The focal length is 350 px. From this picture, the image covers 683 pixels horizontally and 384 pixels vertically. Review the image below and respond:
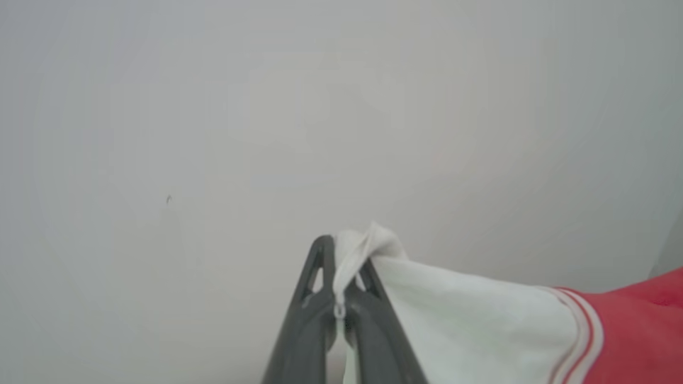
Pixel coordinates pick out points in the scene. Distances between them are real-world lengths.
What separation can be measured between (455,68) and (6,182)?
0.452 m

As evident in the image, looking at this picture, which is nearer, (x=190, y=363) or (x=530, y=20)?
(x=530, y=20)

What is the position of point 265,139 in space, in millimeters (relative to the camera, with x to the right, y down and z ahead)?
(-76, -51, 344)

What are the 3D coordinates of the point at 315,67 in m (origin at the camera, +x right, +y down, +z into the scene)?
(-0.025, -0.118, 0.330)

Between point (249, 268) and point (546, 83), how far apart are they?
15.67 inches

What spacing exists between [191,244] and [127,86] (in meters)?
0.171

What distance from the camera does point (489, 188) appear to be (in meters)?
0.425

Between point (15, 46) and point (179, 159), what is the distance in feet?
0.532

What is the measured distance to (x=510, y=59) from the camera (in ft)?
1.199

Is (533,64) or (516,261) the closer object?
(533,64)

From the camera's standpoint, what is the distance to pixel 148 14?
0.944 ft

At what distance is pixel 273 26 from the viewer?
0.308 meters

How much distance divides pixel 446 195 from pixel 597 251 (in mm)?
305

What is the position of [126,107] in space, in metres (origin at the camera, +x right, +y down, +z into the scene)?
(-0.194, -0.076, 0.309)

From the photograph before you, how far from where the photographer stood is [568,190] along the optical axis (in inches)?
17.88

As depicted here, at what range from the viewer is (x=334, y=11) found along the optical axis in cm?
31.3

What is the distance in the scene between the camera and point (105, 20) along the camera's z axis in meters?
0.284

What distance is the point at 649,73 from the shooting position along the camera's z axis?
0.407 metres

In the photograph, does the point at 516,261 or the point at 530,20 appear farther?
the point at 516,261

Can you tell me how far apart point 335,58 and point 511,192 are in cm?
27.5

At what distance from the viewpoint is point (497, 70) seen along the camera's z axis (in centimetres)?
36.6
